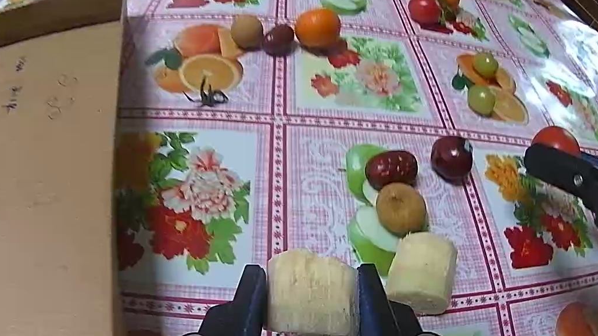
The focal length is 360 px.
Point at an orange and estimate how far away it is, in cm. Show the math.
Position in the image: (318, 25)
Edges: (294, 28), (340, 28)
Apparent span = 340 - 294 = 46 px
True span ≈ 3.4 cm
Distance = focal length * true span / apparent span = 360 * 3.4 / 46 = 26.6 cm
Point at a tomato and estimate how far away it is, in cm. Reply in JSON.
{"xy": [557, 138], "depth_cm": 16.9}
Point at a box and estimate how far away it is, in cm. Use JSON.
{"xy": [14, 159], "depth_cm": 16.9}
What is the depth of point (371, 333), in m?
0.09
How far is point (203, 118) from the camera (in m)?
0.22
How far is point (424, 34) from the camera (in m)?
0.31
